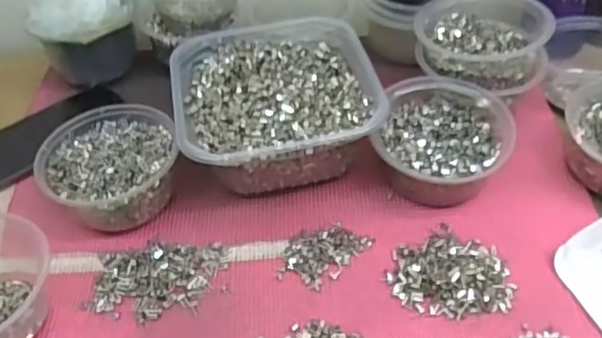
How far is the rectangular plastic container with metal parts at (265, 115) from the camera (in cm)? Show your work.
Endpoints: (172, 101), (389, 103)
True size ≈ 19.9 cm
Size in the image = √((389 - 172)² + (103 - 101)²) = 217 px
Focal length ≈ 590 px
Distance = focal length · true size / size in the image = 590 · 19.9 / 217 = 54.1 cm
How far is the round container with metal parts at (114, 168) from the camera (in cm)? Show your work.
Endpoints: (33, 162), (175, 162)
True size ≈ 12.2 cm
Size in the image = 175 - 33 = 142 px
Distance = focal length · true size / size in the image = 590 · 12.2 / 142 = 50.7 cm
